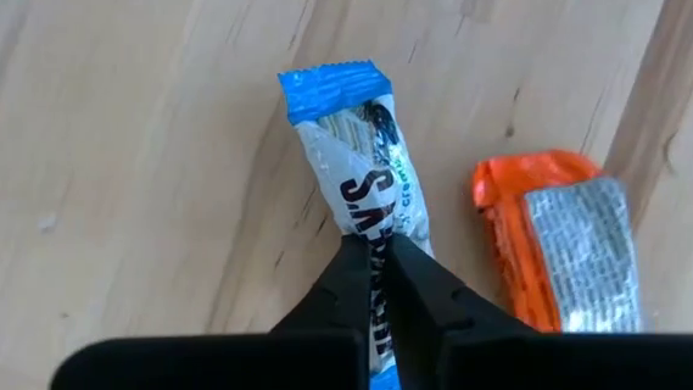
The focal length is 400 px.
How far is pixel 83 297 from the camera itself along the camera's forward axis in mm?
108

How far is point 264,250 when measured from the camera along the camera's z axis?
10.7 centimetres

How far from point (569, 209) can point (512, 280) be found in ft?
0.074

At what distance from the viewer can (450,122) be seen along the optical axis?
105mm

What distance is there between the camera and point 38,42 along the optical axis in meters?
0.103

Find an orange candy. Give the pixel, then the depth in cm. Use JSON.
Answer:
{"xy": [558, 252], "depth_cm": 9.6}

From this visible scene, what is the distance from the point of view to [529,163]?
9.7 cm

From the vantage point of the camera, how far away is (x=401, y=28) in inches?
4.06

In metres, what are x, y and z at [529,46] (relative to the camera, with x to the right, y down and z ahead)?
(0.049, -0.039, 0.103)

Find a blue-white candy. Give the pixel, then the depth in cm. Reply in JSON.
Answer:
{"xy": [357, 173], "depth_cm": 9.4}

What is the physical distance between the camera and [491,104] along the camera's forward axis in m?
0.104

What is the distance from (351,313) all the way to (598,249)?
0.223ft

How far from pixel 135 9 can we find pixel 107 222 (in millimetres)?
57

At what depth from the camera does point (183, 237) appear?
0.107 meters

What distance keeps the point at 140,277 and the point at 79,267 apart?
1.7 centimetres

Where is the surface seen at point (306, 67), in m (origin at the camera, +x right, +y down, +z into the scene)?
(-0.011, -0.034, 0.104)
